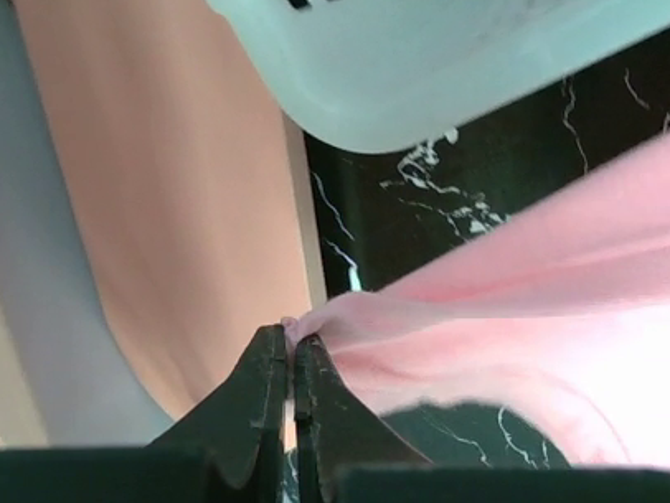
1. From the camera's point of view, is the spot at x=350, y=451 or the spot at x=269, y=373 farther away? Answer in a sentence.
That would be the spot at x=269, y=373.
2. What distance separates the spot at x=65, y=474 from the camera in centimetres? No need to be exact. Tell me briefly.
3 cm, roughly.
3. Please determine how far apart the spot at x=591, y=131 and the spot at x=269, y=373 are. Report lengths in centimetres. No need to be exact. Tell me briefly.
About 19 cm apart.
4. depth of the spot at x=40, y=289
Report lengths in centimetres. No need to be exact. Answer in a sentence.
The depth is 41 cm.
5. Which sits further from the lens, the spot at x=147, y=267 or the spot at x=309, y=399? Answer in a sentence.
The spot at x=147, y=267 lies farther out.
